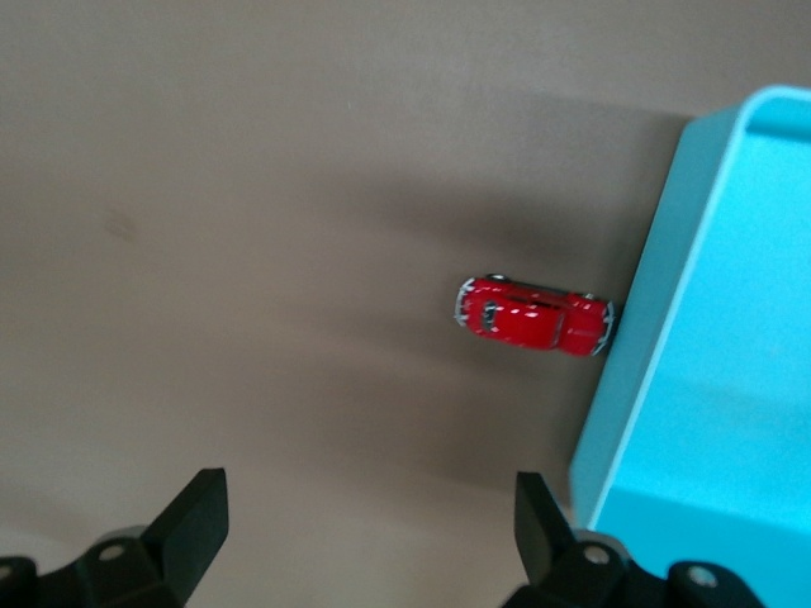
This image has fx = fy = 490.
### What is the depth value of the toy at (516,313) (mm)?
355 millimetres or so.

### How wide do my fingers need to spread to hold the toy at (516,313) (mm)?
Around 49 millimetres, I'd say.

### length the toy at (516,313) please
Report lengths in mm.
That's around 117 millimetres.

